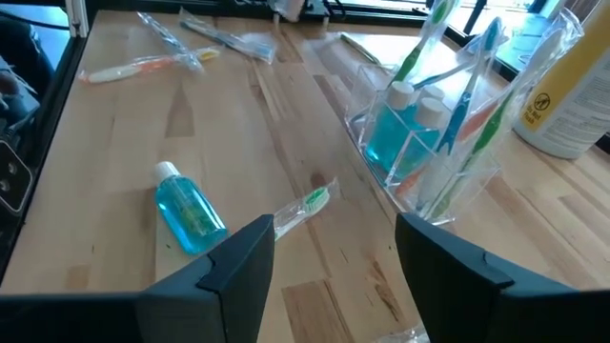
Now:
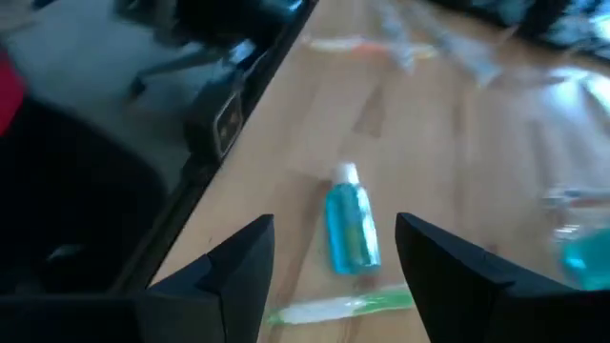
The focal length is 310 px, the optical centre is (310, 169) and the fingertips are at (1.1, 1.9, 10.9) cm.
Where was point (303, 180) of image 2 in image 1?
[129, 195]
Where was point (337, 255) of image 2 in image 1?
[184, 238]
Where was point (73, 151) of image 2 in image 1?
out of view
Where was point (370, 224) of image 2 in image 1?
[202, 199]
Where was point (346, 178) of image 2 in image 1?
[166, 174]
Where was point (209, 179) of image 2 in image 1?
[13, 242]
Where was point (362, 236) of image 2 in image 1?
[201, 212]
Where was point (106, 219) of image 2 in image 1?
out of view
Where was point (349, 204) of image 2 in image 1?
[177, 193]
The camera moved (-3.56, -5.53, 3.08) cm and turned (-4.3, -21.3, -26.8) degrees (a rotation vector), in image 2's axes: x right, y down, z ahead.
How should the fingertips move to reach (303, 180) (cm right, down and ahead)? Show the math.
Match in image 1: (129, 195)
Lens distortion: small
With the camera's turn undone = (129, 195) rotated by (4.3, 21.3, 26.8) degrees = (269, 121)
Shift in y = 121 - 180 = -59 px
Pixels from centre = 121 - 169 = -48 px
Depth = (focal length * move down - pixels from centre * move ahead) / shift = (310 * (-5.53) - (-48) * 3.08) / (-59) = (-1714.3 - (-147.84)) / (-59) = -1566.46 / (-59) = 26.6 cm
Right of the camera = (x - centre x) * depth / focal length = (303 - 310) * 26.6 / 310 = -0.6 cm
Down from the camera = (y - centre y) * depth / focal length = (180 - 169) * 26.6 / 310 = 0.9 cm
Offset = (right, down, depth) - fingertips = (-0.6, 0.9, 26.6) - (1.1, 1.9, 10.9) = (-1.7, -1.0, 15.7) cm
If I closed now, would that point be between the fingertips? no
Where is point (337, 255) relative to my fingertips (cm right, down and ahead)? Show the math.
Match in image 1: (184, 238)
Lens distortion: small
With the camera's turn undone = (184, 238) rotated by (4.3, 21.3, 26.8) degrees = (292, 177)
Shift in y = 177 - 255 = -78 px
Pixels from centre = 177 - 169 = 8 px
Depth = (focal length * move down - pixels from centre * move ahead) / shift = (310 * (-5.53) - 8 * 3.08) / (-78) = (-1714.3 - 24.64) / (-78) = -1738.94 / (-78) = 22.3 cm
Right of the camera = (x - centre x) * depth / focal length = (337 - 310) * 22.3 / 310 = 1.9 cm
Down from the camera = (y - centre y) * depth / focal length = (255 - 169) * 22.3 / 310 = 6.2 cm
Offset = (right, down, depth) - fingertips = (1.9, 6.2, 22.3) - (1.1, 1.9, 10.9) = (0.8, 4.3, 11.4) cm
If I closed now, would that point be between the fingertips? no
